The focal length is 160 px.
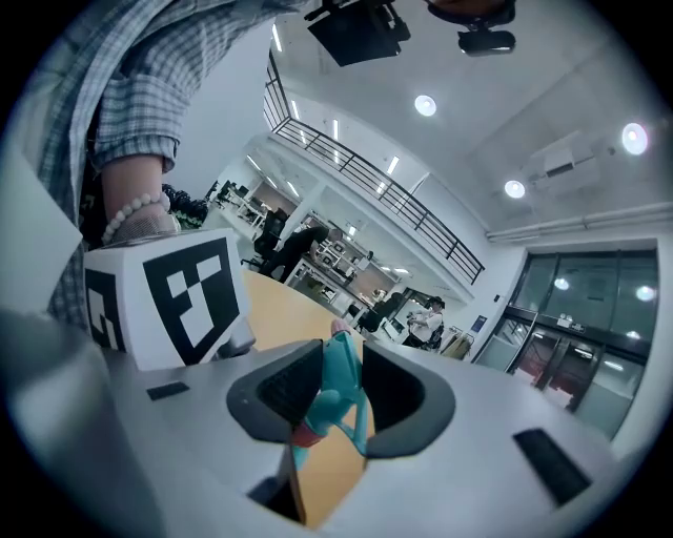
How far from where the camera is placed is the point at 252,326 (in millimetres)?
344

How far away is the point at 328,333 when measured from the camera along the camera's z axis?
23.03 inches

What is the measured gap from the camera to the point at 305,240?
6.910 ft

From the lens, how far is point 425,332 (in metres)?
2.14
